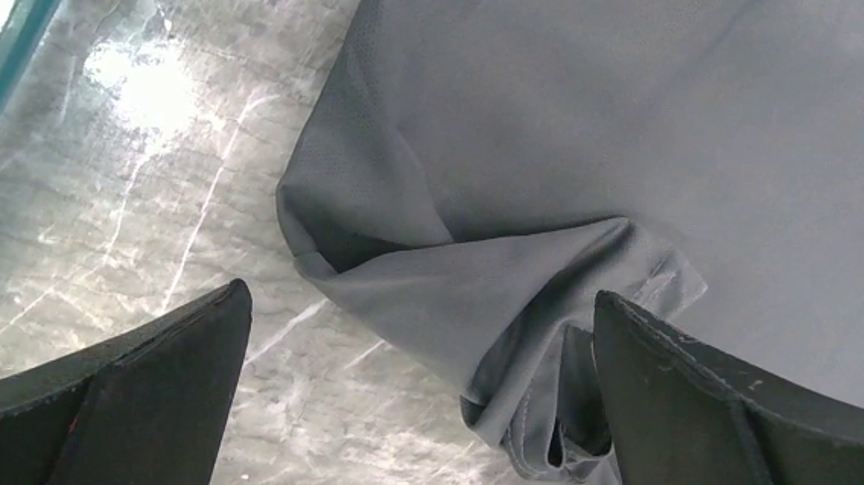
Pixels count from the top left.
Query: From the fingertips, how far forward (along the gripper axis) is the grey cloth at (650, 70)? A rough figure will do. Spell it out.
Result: Ten centimetres
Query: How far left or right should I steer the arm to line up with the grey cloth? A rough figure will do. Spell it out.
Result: Right eight centimetres
